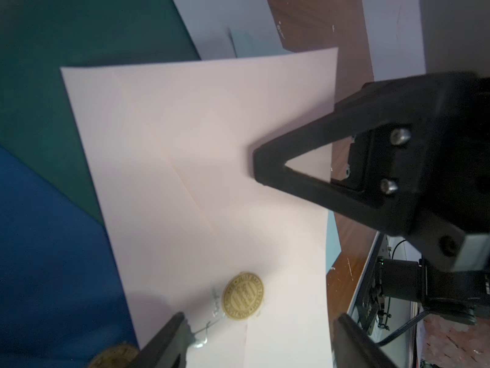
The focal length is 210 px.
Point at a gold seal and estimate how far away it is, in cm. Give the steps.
Location: (243, 292)
Opposite edges: (223, 310), (261, 282)
Apparent size = √((261 - 223)² + (310 - 282)²) = 47 px
Real size ≈ 3.0 cm
Distance = focal length × real size / apparent size = 210 × 3.0 / 47 = 13.4 cm
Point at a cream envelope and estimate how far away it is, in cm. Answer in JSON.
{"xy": [174, 124], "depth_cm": 9.7}
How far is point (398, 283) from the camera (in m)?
0.34
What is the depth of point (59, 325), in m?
0.08
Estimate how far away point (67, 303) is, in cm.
7.7
